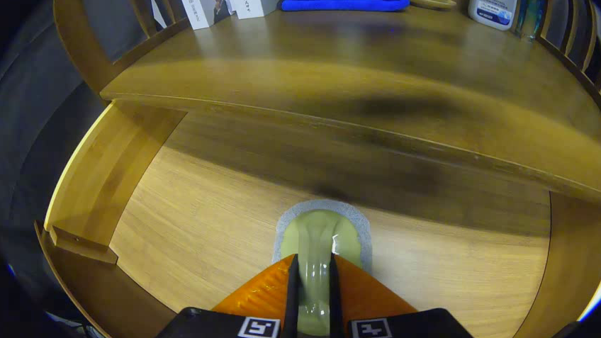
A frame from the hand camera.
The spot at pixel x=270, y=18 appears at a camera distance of 7.7 in.
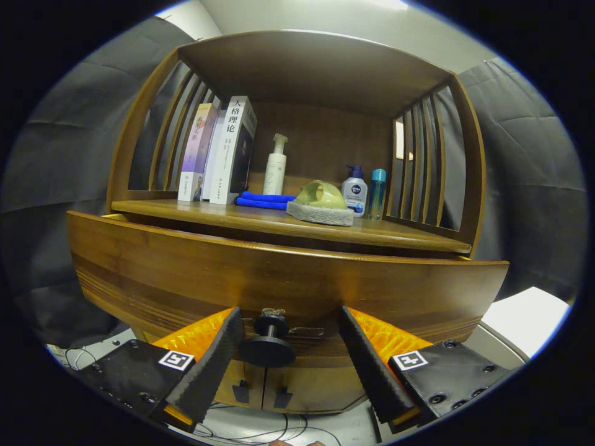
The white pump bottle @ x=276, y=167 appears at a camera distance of 17.6 in.
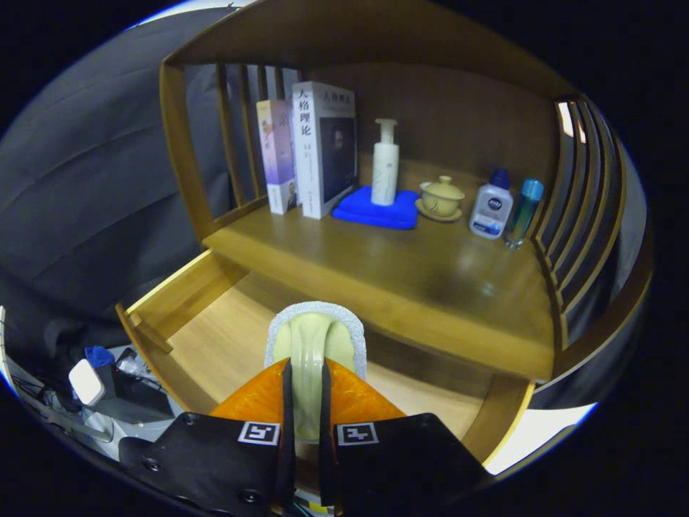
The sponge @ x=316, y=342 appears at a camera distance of 5.6 in.
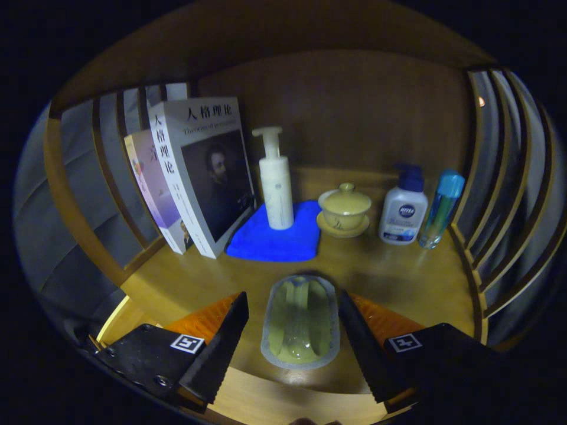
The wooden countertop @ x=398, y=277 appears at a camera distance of 8.3 in.
